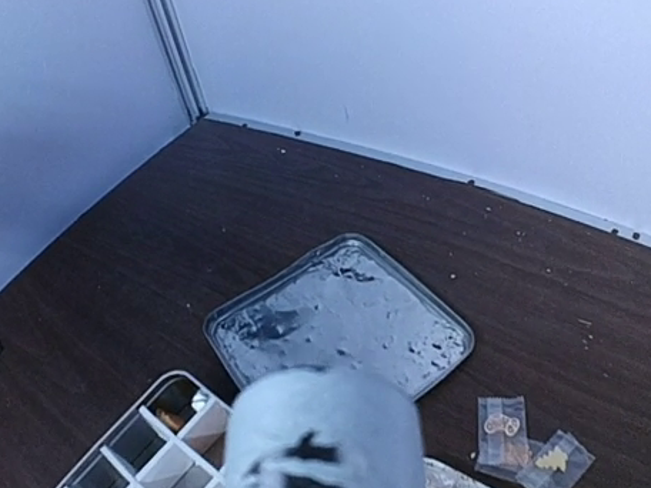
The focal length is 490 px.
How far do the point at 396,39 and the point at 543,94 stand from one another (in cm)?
17.3

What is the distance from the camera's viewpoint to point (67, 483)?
0.299 metres

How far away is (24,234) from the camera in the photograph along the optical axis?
2.016ft

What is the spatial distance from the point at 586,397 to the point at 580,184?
9.64 inches

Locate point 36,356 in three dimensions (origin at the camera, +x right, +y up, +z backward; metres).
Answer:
(-0.321, -0.121, -0.461)

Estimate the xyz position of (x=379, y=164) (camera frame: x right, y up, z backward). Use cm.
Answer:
(6.7, 9.9, -59.8)

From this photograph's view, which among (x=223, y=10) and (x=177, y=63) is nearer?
(x=223, y=10)

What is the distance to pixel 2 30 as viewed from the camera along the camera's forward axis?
49.3 centimetres

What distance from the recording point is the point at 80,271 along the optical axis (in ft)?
1.791

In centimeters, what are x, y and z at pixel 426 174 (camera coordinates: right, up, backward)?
(12.1, 8.4, -57.2)

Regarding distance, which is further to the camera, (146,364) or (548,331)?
(146,364)

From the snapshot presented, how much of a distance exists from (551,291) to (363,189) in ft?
0.815

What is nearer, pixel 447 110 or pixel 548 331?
pixel 548 331

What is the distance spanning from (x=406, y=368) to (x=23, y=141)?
57.6 cm

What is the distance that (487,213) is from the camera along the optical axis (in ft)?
1.670

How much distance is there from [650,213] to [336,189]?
36.4cm

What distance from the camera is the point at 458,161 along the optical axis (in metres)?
0.566

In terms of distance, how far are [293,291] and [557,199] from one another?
0.315 meters

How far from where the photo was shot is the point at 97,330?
0.474 meters

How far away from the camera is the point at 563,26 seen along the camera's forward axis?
385 mm

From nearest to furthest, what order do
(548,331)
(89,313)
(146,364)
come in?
(548,331) < (146,364) < (89,313)

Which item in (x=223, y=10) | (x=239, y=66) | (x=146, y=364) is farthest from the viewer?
(x=239, y=66)

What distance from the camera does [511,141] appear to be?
50.4cm
